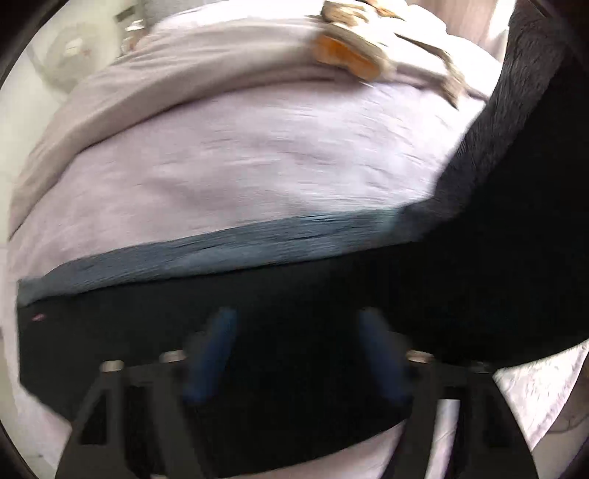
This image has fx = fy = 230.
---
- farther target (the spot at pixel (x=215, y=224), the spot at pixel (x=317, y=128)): The spot at pixel (x=317, y=128).
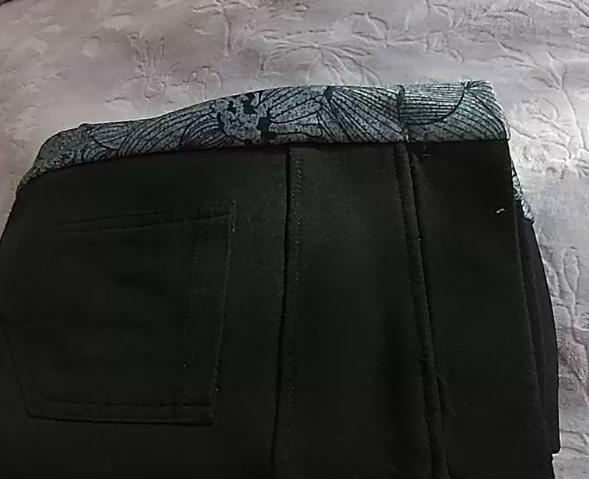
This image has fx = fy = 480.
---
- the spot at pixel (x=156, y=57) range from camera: 0.342 meters.
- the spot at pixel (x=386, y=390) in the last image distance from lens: 0.160 meters.
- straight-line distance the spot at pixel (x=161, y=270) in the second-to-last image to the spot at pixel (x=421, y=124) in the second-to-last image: 0.393 meters.
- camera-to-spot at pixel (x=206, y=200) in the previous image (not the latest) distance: 0.192 meters.
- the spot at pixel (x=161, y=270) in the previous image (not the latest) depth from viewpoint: 0.165 meters.
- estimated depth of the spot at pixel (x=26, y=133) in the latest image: 0.336 meters.
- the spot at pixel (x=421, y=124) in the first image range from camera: 0.281 meters.
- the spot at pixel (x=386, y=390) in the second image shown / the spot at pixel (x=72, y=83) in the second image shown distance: 0.344 meters.
